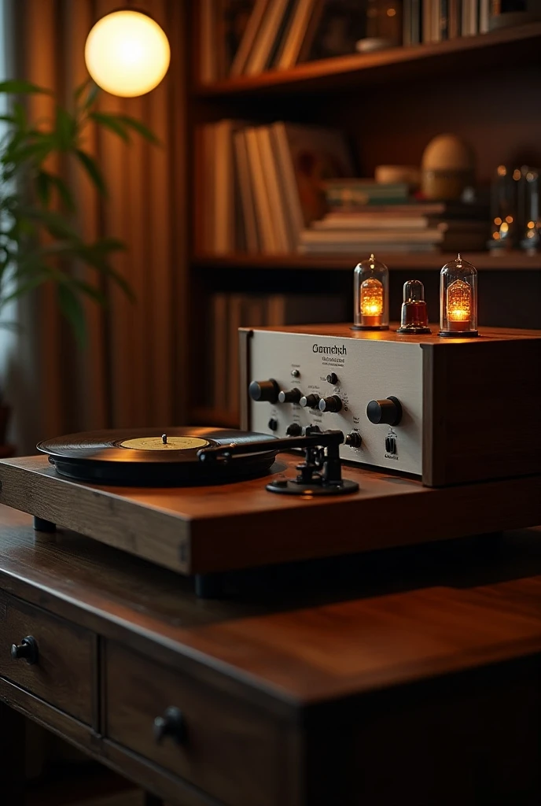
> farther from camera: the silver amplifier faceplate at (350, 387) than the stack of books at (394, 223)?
no
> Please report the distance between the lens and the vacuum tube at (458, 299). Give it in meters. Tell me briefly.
Depth: 2.43 meters.
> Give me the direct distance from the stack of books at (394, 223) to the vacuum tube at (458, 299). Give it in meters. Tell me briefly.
Approximately 0.83 meters.
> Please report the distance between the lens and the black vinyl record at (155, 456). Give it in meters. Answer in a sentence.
I'd say 2.24 meters.
